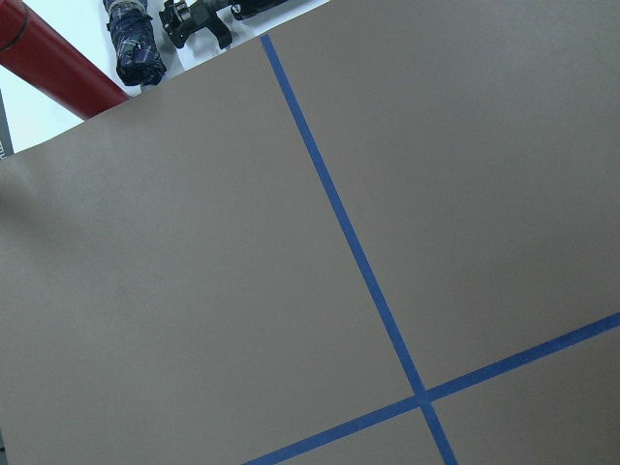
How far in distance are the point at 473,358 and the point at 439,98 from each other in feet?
0.80

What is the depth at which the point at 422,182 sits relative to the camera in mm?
424

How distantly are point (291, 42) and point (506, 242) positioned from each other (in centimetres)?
29.9

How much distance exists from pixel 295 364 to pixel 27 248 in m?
0.32

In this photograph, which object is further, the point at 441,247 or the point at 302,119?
the point at 302,119

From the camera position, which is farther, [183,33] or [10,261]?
[183,33]

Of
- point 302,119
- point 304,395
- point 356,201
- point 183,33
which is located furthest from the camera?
point 183,33

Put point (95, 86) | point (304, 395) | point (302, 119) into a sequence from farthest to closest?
point (95, 86) > point (302, 119) > point (304, 395)

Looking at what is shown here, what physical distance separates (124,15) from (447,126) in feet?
1.46

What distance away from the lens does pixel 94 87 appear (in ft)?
1.75

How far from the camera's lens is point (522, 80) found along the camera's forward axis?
426 mm

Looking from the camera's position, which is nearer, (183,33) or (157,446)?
(157,446)

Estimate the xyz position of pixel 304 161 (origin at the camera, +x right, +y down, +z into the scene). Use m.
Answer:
(-0.006, -0.074, 0.450)

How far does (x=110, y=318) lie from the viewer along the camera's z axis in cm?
45.3

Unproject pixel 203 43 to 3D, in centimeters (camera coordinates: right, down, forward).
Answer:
(-14.4, -26.0, 60.9)

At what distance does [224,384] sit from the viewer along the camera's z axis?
41.9 cm

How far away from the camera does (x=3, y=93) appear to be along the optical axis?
0.63 meters

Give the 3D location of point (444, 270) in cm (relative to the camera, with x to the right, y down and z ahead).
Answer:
(12.0, 3.2, 40.4)

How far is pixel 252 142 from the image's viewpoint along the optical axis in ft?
1.52

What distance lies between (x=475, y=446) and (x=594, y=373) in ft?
0.37

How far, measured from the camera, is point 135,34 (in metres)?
0.58

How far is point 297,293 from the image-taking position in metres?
0.42

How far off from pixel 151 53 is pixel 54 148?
0.573ft
